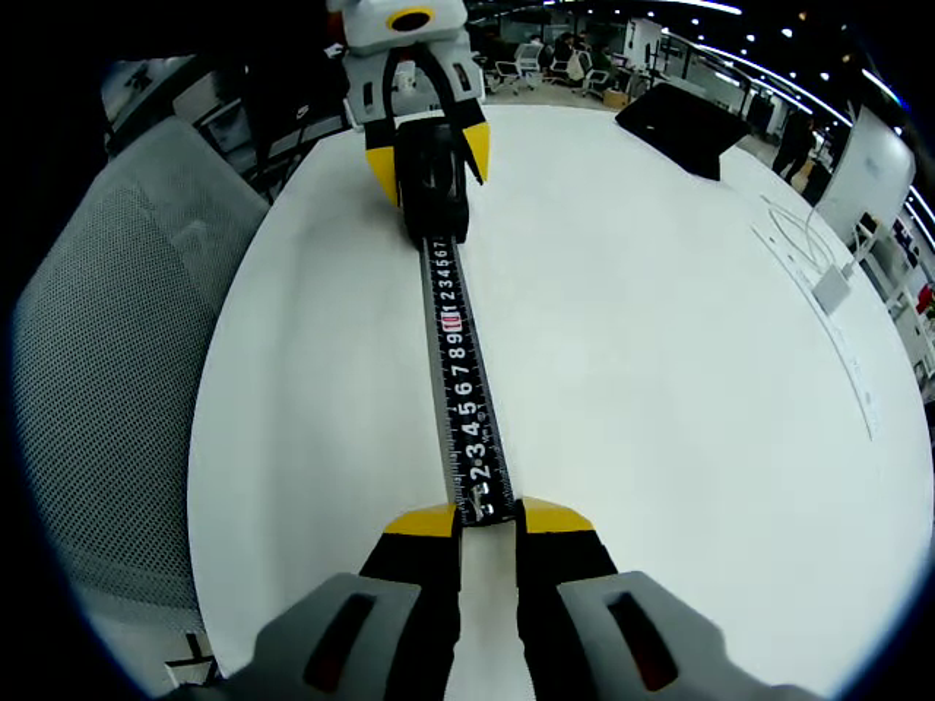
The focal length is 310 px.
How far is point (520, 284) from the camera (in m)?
0.192
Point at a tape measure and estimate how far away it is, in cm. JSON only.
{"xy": [472, 444], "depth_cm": 13.2}
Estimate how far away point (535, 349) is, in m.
0.167
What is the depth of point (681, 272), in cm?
20.0
